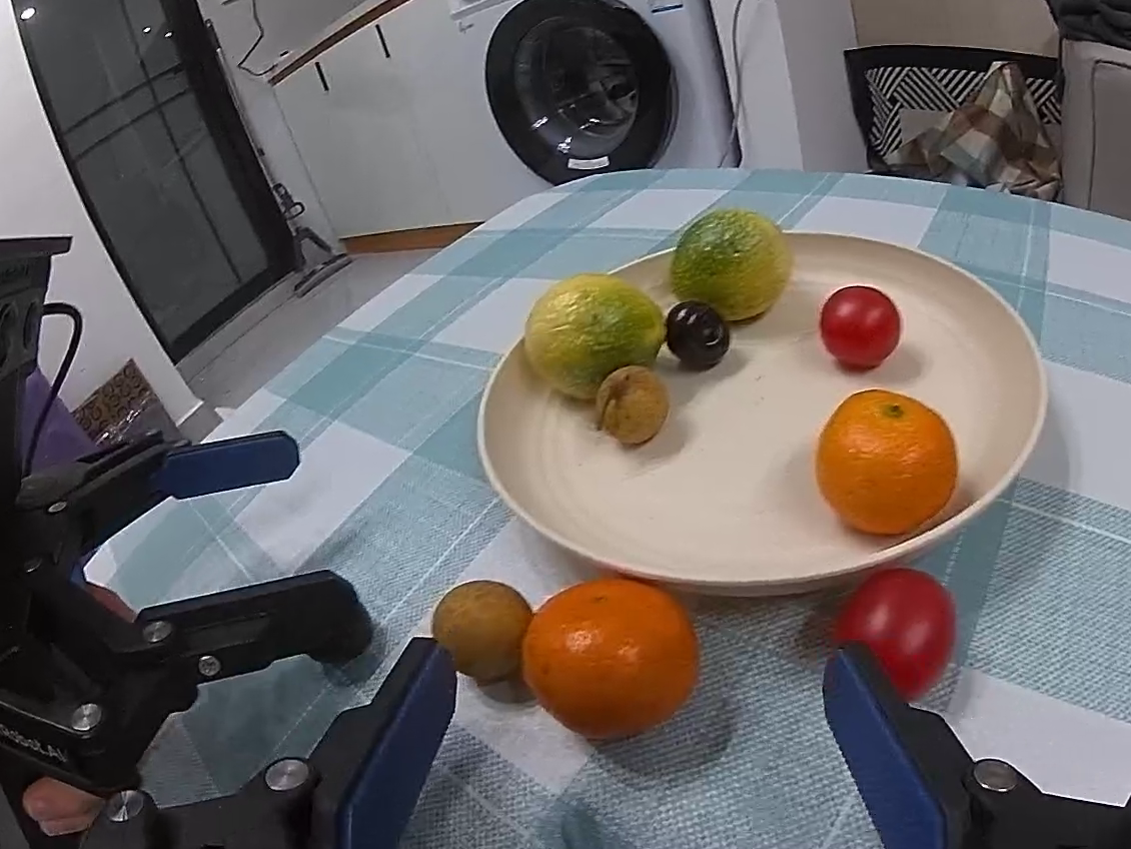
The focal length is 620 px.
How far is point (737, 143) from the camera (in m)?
0.987
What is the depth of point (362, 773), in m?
0.072
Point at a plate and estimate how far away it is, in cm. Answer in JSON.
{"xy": [717, 504], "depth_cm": 17.6}
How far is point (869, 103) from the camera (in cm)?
111.0
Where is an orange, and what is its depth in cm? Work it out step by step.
Position in the image: (611, 653)
Edges: (521, 658), (698, 658)
Size in the image = 698 − 521 = 177 px
Actual size ≈ 3.7 cm
Depth = focal length × actual size / size in the image = 620 × 3.7 / 177 = 13.0 cm
